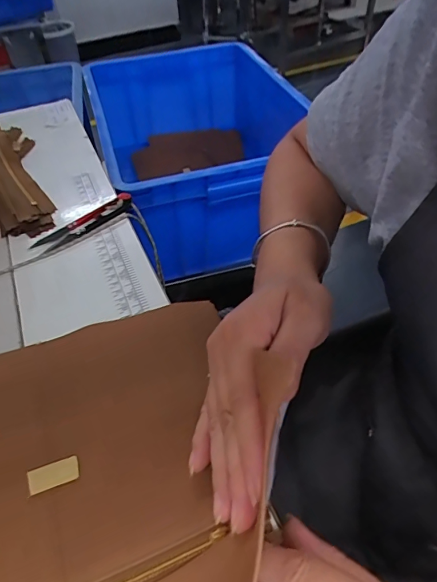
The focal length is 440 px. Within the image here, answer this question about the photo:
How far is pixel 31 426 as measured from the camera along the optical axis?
266 millimetres

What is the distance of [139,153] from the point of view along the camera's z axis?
103.5 centimetres

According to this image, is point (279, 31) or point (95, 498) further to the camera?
point (279, 31)

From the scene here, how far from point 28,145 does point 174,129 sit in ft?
1.849

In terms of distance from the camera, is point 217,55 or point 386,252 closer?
point 386,252

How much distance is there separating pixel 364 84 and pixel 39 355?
1.016 ft

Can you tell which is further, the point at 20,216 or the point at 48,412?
the point at 20,216

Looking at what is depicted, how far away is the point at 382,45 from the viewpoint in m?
0.312

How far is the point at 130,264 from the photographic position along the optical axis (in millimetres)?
379

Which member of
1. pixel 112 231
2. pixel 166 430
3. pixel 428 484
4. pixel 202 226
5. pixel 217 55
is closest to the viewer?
pixel 166 430

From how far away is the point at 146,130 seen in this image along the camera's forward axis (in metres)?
1.021

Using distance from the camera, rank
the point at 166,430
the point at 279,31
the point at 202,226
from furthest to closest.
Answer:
the point at 279,31, the point at 202,226, the point at 166,430

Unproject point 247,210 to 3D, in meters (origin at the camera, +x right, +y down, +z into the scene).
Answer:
(0.045, -0.126, 0.681)

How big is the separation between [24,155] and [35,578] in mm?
440

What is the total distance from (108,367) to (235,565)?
158mm

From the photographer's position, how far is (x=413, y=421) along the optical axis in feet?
1.199

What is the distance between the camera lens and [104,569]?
214mm

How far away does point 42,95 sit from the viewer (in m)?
1.093

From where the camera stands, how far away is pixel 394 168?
0.286 metres

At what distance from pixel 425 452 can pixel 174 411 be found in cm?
21.9

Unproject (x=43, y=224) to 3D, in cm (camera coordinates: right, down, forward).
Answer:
(-16.8, -6.4, 41.9)

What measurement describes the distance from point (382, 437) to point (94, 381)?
254mm

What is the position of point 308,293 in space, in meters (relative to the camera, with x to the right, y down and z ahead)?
(0.053, 0.002, 0.256)
